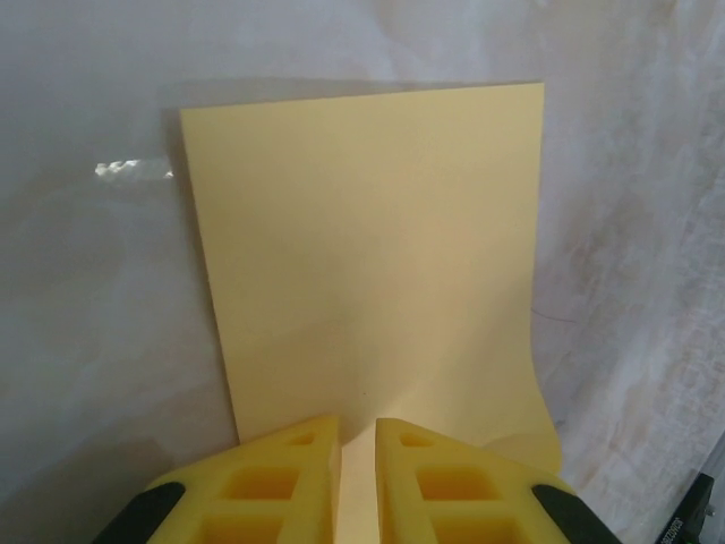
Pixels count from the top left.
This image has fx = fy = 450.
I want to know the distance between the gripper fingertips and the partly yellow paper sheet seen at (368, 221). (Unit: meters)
0.045m
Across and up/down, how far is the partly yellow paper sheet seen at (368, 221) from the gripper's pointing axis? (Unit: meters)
0.002m to the right, 0.043m up
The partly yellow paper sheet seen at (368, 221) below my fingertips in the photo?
no
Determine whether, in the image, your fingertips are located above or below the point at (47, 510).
above
